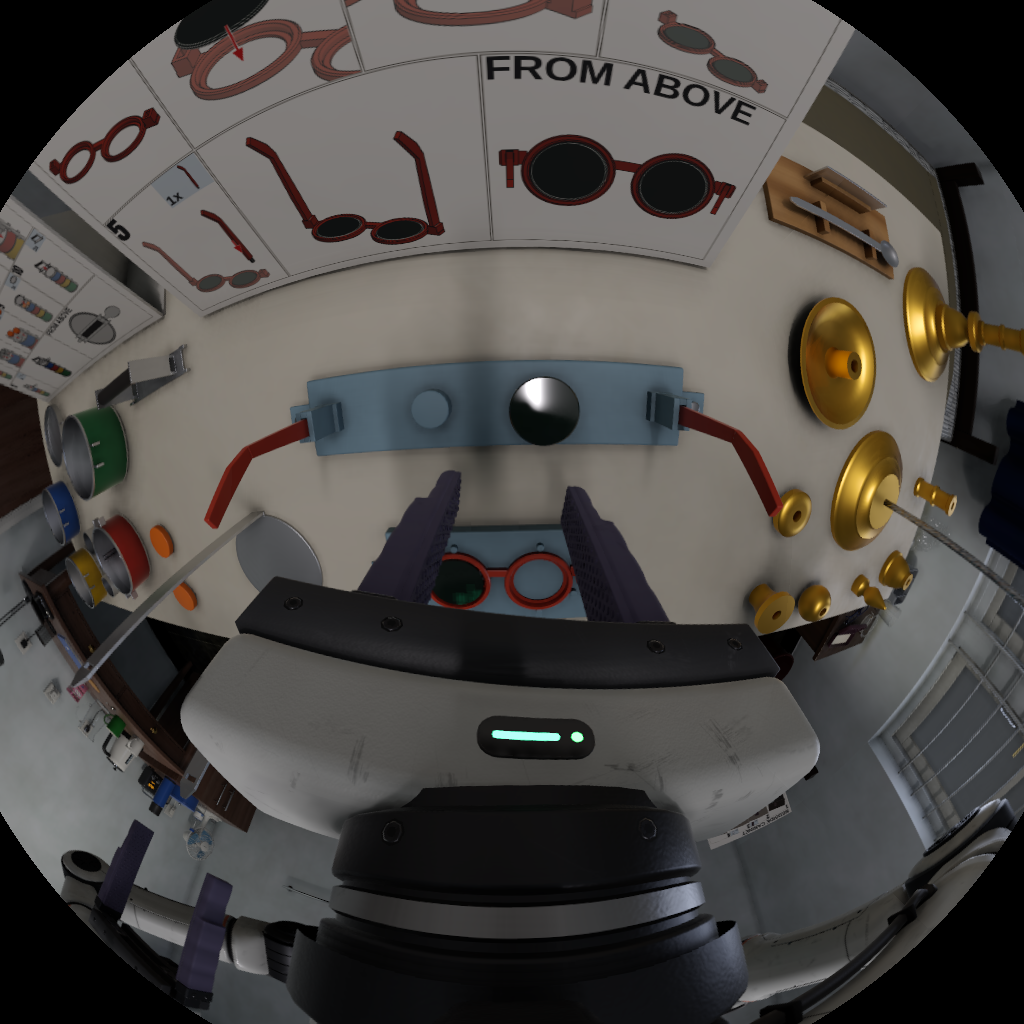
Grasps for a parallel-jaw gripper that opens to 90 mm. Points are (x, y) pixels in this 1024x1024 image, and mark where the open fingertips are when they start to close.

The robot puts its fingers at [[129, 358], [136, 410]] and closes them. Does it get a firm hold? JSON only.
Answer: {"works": true}

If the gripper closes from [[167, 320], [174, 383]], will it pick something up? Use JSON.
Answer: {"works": false, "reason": "misses"}

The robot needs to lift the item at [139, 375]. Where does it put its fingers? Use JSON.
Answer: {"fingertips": [[132, 354], [140, 410]]}

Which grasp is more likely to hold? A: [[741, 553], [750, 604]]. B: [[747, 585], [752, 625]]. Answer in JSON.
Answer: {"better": "B", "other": "finger_hits_object"}

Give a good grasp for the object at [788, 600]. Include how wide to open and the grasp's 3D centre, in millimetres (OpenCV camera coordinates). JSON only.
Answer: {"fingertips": [[739, 620], [784, 575]], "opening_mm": 70, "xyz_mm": [269, 92, 310]}

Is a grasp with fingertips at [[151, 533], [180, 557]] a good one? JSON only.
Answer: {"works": true}

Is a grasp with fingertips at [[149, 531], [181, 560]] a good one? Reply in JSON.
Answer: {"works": true}

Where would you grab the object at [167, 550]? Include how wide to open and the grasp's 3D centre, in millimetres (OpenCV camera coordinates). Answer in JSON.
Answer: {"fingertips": [[153, 517], [176, 561]], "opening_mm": 62, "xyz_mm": [-423, 34, 288]}

